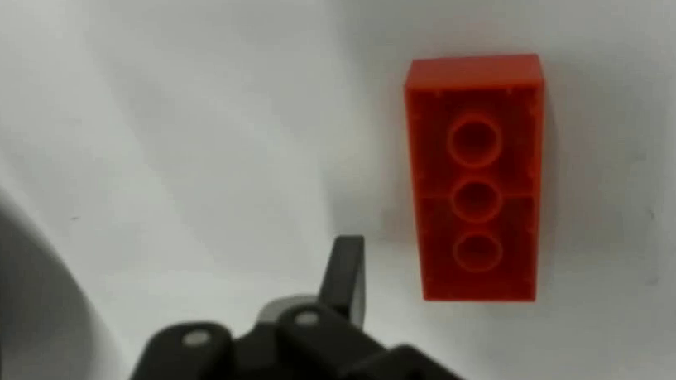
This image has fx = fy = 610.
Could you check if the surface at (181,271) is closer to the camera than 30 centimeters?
Yes.
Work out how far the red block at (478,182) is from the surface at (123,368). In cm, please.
Approximately 16.6 centimeters.
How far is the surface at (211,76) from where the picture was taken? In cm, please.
Approximately 17.8 centimeters.
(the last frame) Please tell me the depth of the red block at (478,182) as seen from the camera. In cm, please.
Approximately 15.9 centimeters.
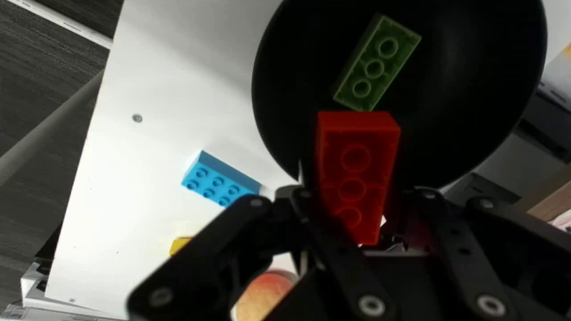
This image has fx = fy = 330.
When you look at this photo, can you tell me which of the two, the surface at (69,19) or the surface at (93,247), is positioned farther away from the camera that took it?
The surface at (69,19).
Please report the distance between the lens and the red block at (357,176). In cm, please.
Approximately 13.9 centimeters.
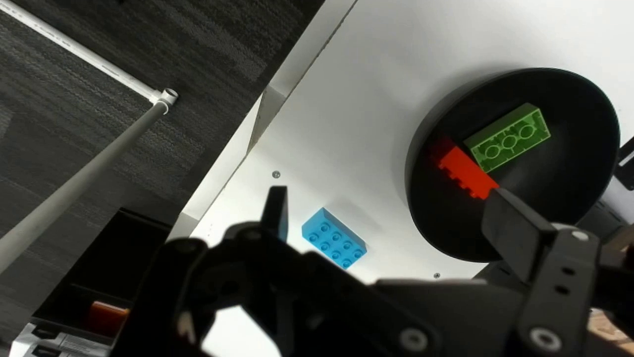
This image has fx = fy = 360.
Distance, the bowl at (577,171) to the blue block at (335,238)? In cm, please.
Approximately 23.1 centimeters.
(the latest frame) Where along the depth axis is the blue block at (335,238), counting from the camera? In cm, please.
Approximately 37.1 centimeters.
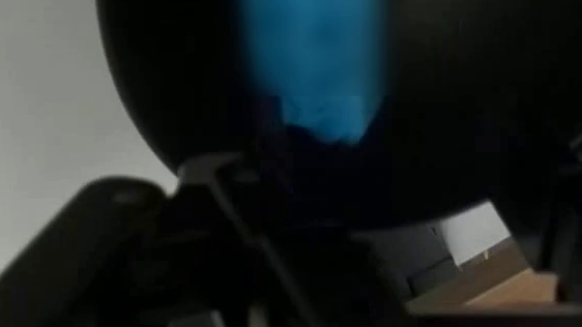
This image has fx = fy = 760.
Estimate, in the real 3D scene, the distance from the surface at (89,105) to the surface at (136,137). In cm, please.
Approximately 2.1 centimeters.
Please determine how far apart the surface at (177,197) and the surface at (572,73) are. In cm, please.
Approximately 17.4 centimeters.
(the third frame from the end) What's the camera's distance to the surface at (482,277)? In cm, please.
Approximately 7.5 centimeters.
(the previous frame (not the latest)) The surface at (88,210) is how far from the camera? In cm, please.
Approximately 122.6 centimeters.
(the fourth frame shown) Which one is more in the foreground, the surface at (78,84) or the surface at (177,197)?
The surface at (177,197).
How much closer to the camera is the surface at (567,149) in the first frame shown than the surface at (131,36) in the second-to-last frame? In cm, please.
84.2 centimeters.
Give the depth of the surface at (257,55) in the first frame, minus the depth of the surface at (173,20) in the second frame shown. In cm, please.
-6.6 centimeters.
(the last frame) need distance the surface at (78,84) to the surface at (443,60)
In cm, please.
Approximately 12.3 centimeters.
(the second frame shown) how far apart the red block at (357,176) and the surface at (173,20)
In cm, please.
Approximately 18.5 centimeters.
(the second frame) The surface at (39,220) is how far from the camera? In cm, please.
Approximately 139.0 centimeters.
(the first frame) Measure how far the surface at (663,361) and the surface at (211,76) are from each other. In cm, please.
Approximately 16.9 centimeters.
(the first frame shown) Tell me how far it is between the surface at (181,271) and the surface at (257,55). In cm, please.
Approximately 8.4 centimeters.
